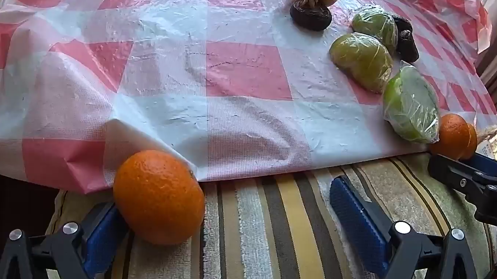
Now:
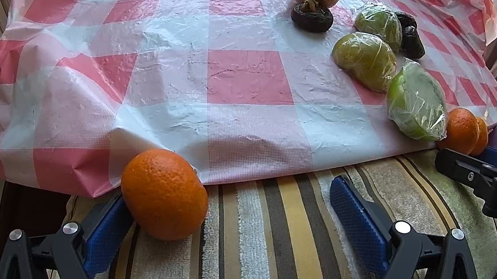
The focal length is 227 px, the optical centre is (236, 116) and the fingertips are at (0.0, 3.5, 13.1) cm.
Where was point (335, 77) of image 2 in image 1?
[332, 75]
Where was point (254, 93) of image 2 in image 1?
[253, 88]
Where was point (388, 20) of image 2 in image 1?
[385, 22]
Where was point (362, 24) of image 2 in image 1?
[359, 25]
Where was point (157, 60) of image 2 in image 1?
[154, 50]
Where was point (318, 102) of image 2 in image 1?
[316, 99]
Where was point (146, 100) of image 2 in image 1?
[143, 90]
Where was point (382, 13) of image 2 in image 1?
[380, 15]
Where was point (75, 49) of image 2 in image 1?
[68, 34]
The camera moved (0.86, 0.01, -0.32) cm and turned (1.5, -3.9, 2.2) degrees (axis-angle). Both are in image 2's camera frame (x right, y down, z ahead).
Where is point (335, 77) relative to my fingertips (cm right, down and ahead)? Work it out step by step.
In image 1: (332, 75)
Lens distortion: small
Corrected for the turn = (332, 75) rotated by (-1.5, 3.9, -2.2) degrees = (349, 76)
Parallax in x = 349 - 335 = 14 px
Pixels from centre = 349 - 236 = 113 px
Depth = (focal length * move right - pixels from centre * move ahead) / parallax = (227 * 0.86 - 113 * (-0.32)) / 14 = (195.22 - (-36.16)) / 14 = 231.38 / 14 = 16.5 cm
Right of the camera: about 7.9 cm
Down from the camera: about -3.1 cm
From the fingertips = (right, down, depth) - fingertips = (7.9, -3.1, 16.5) - (0.0, 3.5, 13.1) = (7.9, -6.6, 3.4) cm
Between the fingers? no
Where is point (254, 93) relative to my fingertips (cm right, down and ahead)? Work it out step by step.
In image 1: (253, 88)
Lens distortion: small
Corrected for the turn = (253, 88) rotated by (-1.5, 3.9, -2.2) degrees = (268, 93)
Parallax in x = 268 - 254 = 14 px
Pixels from centre = 268 - 236 = 32 px
Depth = (focal length * move right - pixels from centre * move ahead) / parallax = (227 * 0.86 - 32 * (-0.32)) / 14 = (195.22 - (-10.24)) / 14 = 205.46 / 14 = 14.7 cm
Right of the camera = (x - centre x) * depth / focal length = (254 - 236) * 14.7 / 227 = 1.2 cm
Down from the camera = (y - centre y) * depth / focal length = (93 - 116) * 14.7 / 227 = -1.5 cm
From the fingertips = (right, down, depth) - fingertips = (1.2, -1.5, 14.7) - (0.0, 3.5, 13.1) = (1.2, -5.0, 1.6) cm
Between the fingers? no
